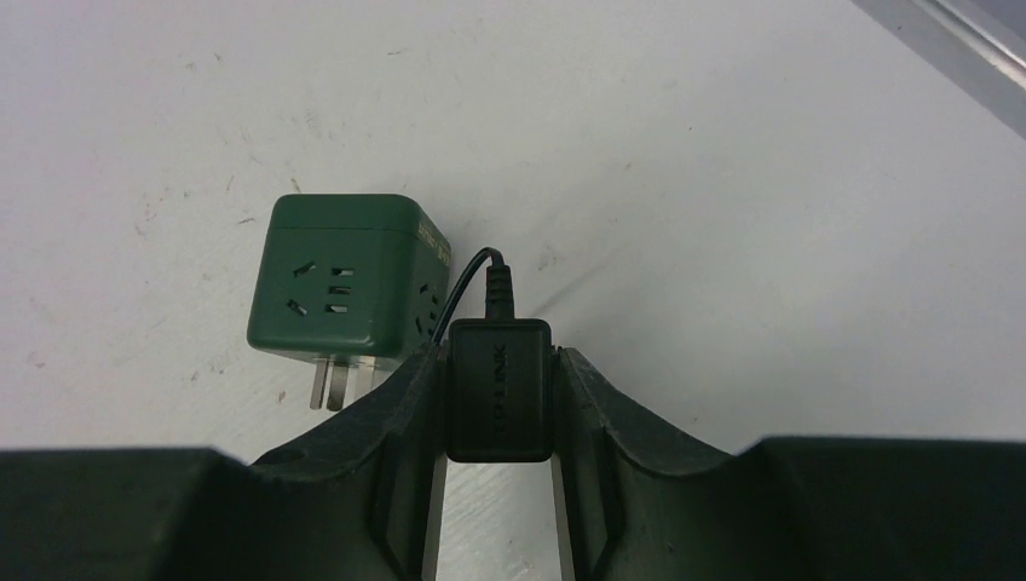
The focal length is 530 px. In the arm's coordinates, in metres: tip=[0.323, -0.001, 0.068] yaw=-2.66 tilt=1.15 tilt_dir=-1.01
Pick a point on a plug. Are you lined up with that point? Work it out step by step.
Plug: at (353, 263)
Spot straight below the gripper: (498, 353)
Error right in the picture ≈ -0.053 m
Error up in the picture ≈ 0.033 m
Picture right, in the arm's axes = (cos(yaw), sin(yaw)) = (cos(-2.66), sin(-2.66)) = (-0.886, -0.463)
Picture up, in the arm's axes = (-sin(yaw), cos(yaw)) = (0.463, -0.886)
Move = error right · picture right + error up · picture up = -0.053 · (-0.886, -0.463) + 0.033 · (0.463, -0.886) = (0.062, -0.005) m
Goal = tip + move = (0.323, -0.001) + (0.062, -0.005) = (0.385, -0.006) m
Length of the move = √(0.062² + (-0.005)²) = 0.062 m
Lined up (within 0.02 m)? 0.062 ≥ 0.02, so no
